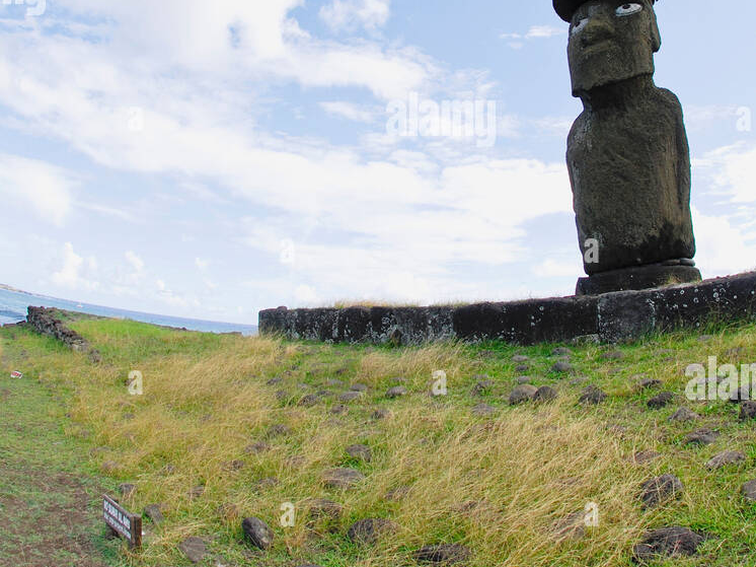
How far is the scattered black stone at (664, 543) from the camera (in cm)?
332.2
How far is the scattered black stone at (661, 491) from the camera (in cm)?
375.4
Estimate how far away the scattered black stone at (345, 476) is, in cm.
452.0
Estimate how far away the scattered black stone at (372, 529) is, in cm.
380.7
